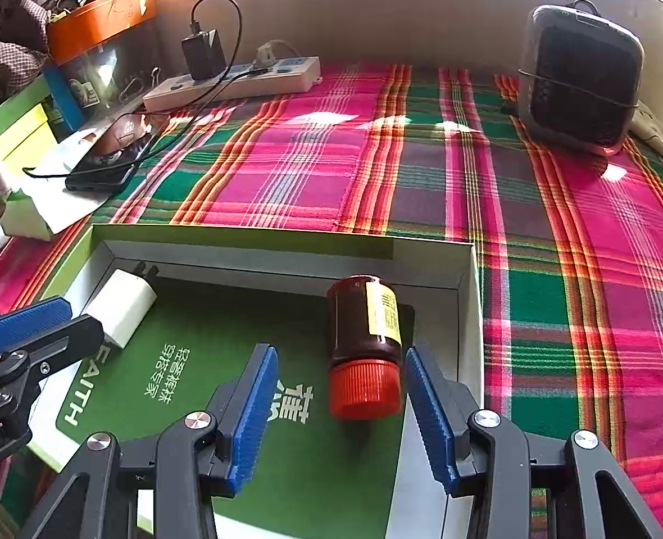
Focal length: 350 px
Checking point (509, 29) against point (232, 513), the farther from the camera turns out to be point (509, 29).
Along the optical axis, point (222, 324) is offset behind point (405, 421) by forty-two millimetres.
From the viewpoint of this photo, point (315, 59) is three hundred eighty-six millimetres away.
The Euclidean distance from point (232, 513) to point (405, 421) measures eighty-five millimetres.
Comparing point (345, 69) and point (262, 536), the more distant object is point (345, 69).
